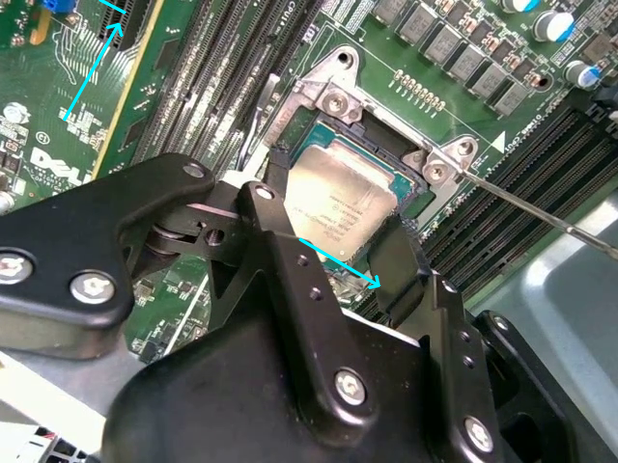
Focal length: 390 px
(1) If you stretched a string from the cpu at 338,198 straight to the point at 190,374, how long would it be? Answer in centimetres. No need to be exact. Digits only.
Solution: 10
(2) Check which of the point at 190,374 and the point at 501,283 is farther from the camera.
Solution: point at 501,283
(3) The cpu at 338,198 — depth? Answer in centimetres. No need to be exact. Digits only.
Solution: 15
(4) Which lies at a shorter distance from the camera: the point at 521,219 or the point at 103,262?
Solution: point at 103,262
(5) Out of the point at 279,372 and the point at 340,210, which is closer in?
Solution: point at 279,372
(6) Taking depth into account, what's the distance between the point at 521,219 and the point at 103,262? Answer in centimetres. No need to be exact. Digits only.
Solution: 15
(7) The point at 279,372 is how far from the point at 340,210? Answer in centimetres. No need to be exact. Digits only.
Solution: 9
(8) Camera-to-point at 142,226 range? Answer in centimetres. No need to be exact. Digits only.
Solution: 9
